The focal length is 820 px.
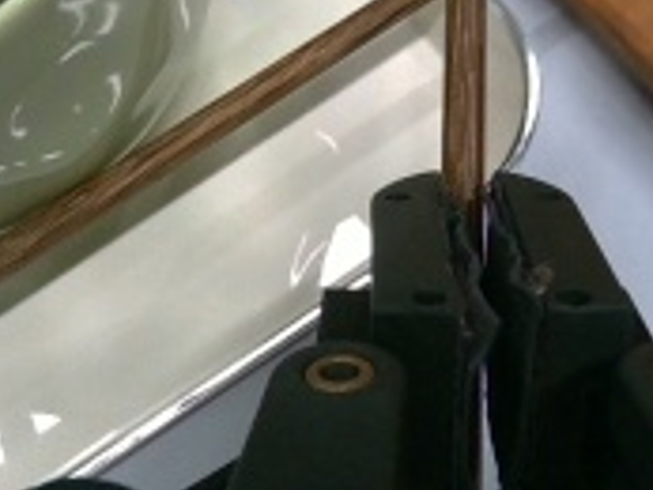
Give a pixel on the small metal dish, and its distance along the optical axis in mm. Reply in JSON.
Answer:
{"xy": [213, 333], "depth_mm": 145}

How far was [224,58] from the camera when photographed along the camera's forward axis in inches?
6.61

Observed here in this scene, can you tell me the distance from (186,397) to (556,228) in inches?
2.95

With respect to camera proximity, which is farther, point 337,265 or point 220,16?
point 220,16

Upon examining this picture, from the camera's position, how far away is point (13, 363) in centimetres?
15.0

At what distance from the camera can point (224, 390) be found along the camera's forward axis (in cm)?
14.2

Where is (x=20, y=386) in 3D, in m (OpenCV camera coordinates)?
(-0.053, 0.025, 0.148)

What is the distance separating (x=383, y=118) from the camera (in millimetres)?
156

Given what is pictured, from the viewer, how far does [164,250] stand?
0.504 ft

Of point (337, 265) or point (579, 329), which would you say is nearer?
point (579, 329)

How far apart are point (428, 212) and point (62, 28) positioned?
5.0cm

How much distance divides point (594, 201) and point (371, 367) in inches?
3.35

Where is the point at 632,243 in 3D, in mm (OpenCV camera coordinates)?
(54, 0, 140)

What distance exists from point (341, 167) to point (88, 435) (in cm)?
6.4

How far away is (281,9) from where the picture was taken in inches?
6.70

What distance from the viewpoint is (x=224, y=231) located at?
15.3cm

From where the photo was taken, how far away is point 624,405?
70mm
